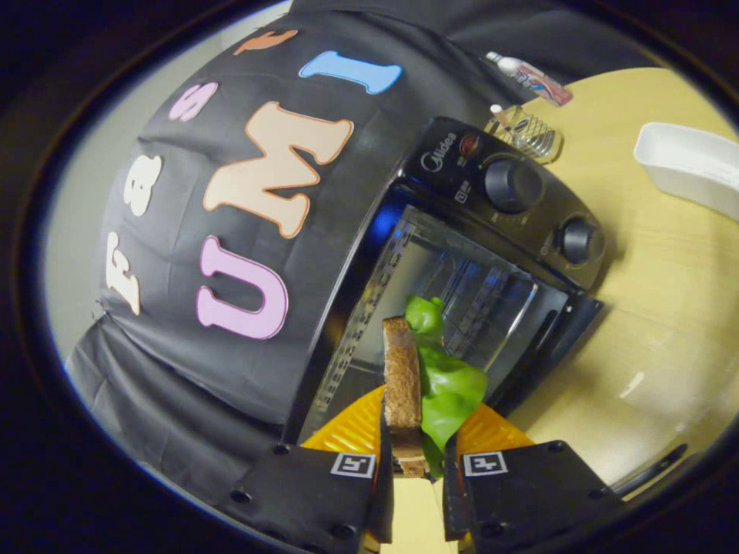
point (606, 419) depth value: 83 mm
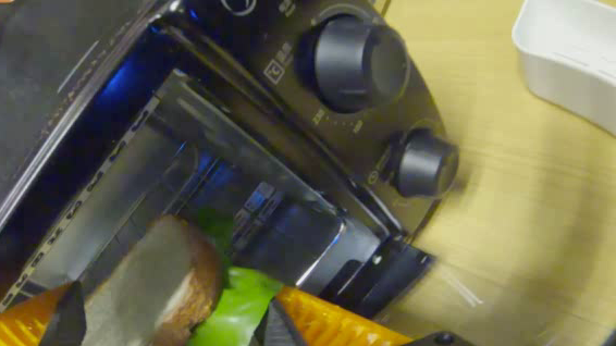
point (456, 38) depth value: 274 mm
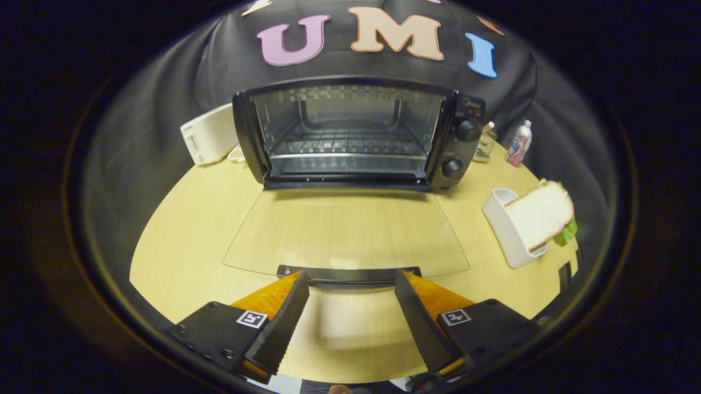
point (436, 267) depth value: 193 mm
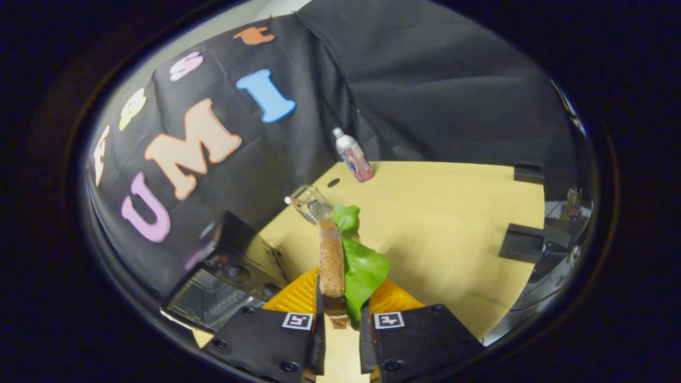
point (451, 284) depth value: 179 mm
